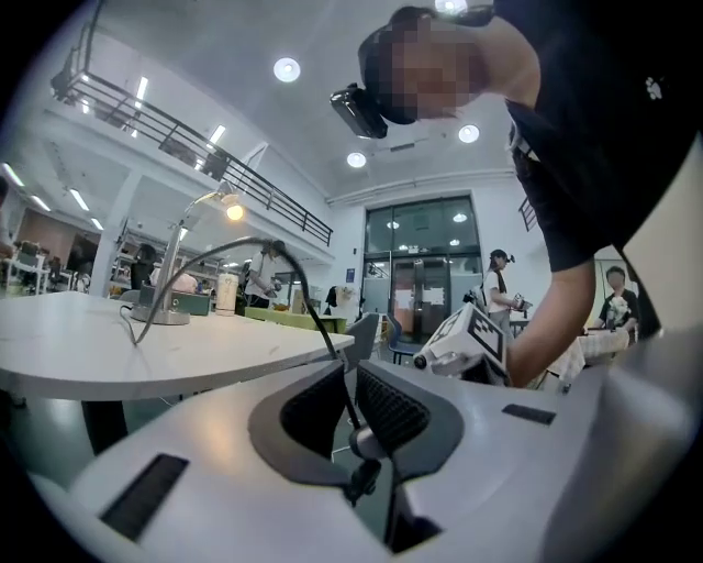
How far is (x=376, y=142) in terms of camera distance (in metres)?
3.746

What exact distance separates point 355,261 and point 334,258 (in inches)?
30.80

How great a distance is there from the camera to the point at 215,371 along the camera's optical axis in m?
0.124

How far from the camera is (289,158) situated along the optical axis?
12.661ft

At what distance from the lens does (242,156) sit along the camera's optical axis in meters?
3.871

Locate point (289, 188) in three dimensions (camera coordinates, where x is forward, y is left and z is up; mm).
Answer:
(4077, 1725, 2563)

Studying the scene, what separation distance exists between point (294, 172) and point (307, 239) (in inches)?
83.65

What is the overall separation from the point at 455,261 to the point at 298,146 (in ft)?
17.816

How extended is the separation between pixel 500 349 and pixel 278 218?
406.5 centimetres

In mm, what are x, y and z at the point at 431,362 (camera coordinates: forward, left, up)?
(166, -89, -91)

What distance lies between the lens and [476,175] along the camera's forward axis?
357.9cm

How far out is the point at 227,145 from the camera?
3420mm

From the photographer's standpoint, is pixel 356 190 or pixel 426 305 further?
pixel 356 190

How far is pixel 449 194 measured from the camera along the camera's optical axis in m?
4.273

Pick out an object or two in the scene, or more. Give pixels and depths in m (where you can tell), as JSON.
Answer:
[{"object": "lamp", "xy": [231, 210], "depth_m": 0.430}, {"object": "black cord", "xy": [276, 245]}, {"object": "white table", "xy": [221, 357], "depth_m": 0.162}]

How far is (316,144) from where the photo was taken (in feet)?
12.592

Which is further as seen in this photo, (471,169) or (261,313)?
(471,169)
